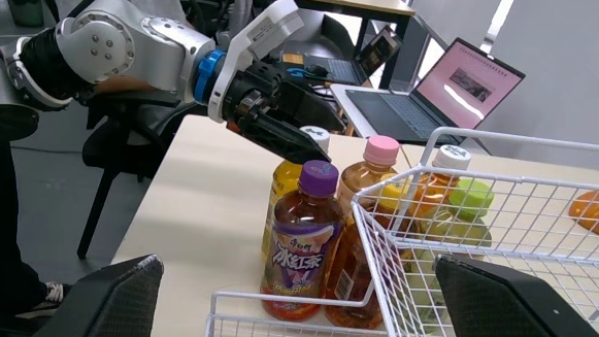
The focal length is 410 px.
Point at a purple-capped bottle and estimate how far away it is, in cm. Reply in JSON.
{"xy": [306, 227], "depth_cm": 31.1}
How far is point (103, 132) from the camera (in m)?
1.110
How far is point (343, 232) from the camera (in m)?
0.332
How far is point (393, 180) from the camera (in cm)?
22.6
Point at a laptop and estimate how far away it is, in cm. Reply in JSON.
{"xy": [467, 82], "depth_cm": 106.9}
